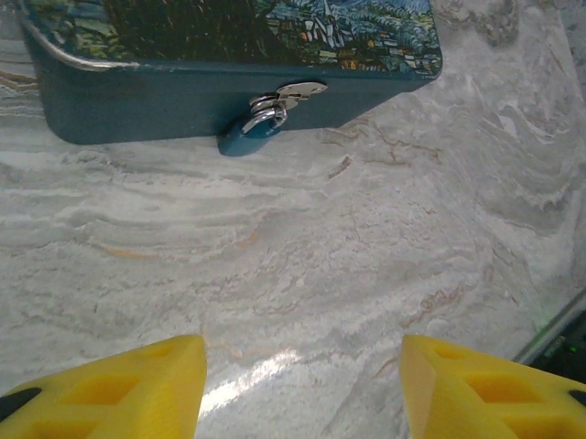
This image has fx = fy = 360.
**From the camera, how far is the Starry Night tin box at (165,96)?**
123 millimetres

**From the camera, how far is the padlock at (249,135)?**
172 millimetres

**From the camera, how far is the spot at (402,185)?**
263 millimetres

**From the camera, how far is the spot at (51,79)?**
103 millimetres

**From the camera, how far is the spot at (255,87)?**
129 millimetres

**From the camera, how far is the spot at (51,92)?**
115 millimetres

